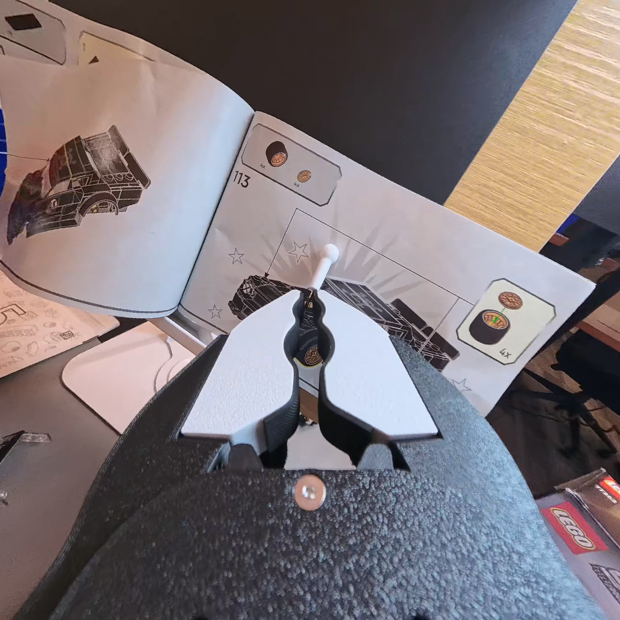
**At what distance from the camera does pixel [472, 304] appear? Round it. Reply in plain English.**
Measured from the camera, pixel [472, 304] is 0.13 m away.

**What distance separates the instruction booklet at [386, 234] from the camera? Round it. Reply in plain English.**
The instruction booklet at [386, 234] appears at a camera distance of 0.13 m.

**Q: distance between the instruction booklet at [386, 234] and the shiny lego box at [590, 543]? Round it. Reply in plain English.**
distance from the instruction booklet at [386, 234] to the shiny lego box at [590, 543] is roughly 0.28 m

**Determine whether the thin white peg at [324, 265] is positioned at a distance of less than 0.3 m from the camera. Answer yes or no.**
Yes

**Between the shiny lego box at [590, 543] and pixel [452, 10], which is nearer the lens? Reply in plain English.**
When pixel [452, 10] and the shiny lego box at [590, 543] are compared by distance to the camera, the closer is pixel [452, 10].

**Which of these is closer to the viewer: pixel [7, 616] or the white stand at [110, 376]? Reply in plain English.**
The nearer to the camera, of pixel [7, 616] and the white stand at [110, 376], is pixel [7, 616].

